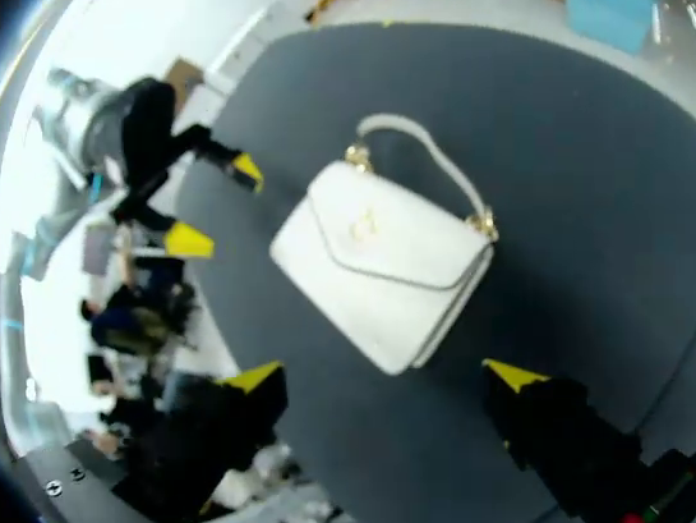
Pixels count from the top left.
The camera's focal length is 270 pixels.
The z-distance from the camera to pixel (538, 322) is 18.8 cm.
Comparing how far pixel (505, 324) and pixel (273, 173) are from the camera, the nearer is pixel (505, 324).
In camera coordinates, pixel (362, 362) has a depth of 28.5 cm.
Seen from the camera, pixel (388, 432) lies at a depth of 25.0 cm.
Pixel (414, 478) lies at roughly 22.0 cm from the camera.
